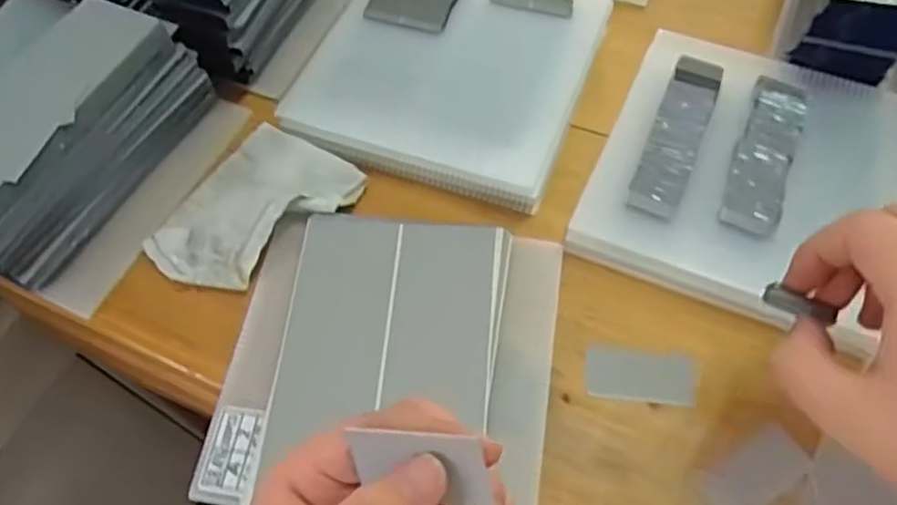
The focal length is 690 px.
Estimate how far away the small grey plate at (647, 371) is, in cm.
33.6
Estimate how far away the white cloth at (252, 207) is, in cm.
38.7
